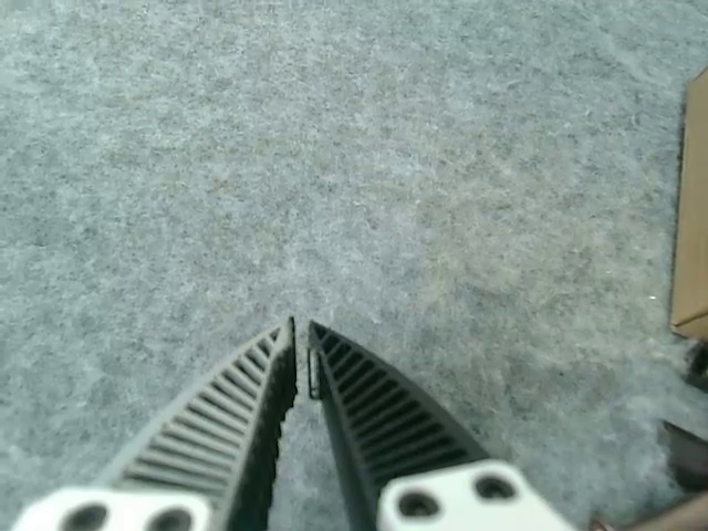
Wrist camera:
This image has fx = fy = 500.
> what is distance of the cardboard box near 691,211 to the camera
around 21.4 centimeters
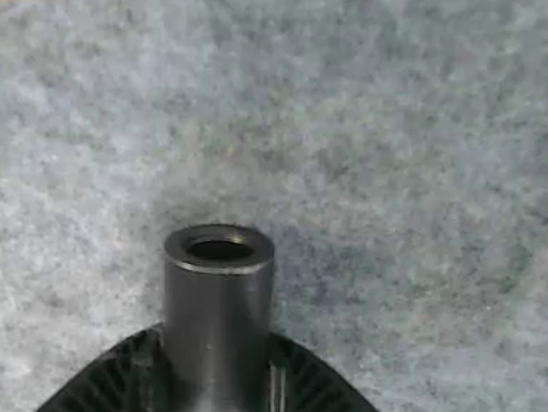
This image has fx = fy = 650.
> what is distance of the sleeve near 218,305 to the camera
around 9.9 centimeters
